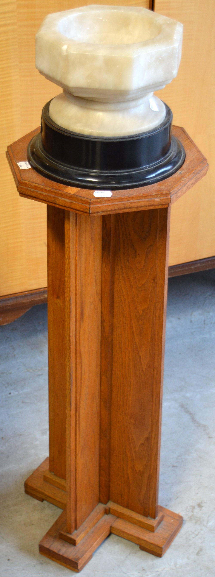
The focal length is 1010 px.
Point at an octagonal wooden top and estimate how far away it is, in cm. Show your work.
Position in the image: (118, 197)
Endpoints: (16, 185), (206, 171)
Size in pixels = √((206 − 16)² + (185 − 171)²) = 191 px
True size ≈ 31.2 cm
Depth = focal length × true size / size in pixels = 1010 × 31.2 / 191 = 165.0 cm
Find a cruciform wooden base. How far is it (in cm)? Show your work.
Position in the image: (104, 360)
Endpoints: (80, 568), (177, 128)
Size in pixels = √((177 − 80)² + (568 − 128)²) = 451 px
True size ≈ 88.2 cm
Depth = focal length × true size / size in pixels = 1010 × 88.2 / 451 = 197.5 cm
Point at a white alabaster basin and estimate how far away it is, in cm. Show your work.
Position in the image: (108, 51)
Endpoints: (36, 50), (180, 52)
Size in pixels = √((180 − 36)² + (52 − 50)²) = 144 px
True size ≈ 23.3 cm
Depth = focal length × true size / size in pixels = 1010 × 23.3 / 144 = 163.4 cm
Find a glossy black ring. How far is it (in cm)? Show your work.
Position in the image: (105, 156)
Endpoints: (28, 154), (184, 157)
Size in pixels = √((184 − 28)² + (157 − 154)²) = 156 px
True size ≈ 26.1 cm
Depth = focal length × true size / size in pixels = 1010 × 26.1 / 156 = 169.0 cm
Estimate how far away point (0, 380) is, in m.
2.609
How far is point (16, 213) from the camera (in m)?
2.473
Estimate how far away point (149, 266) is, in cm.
189.0
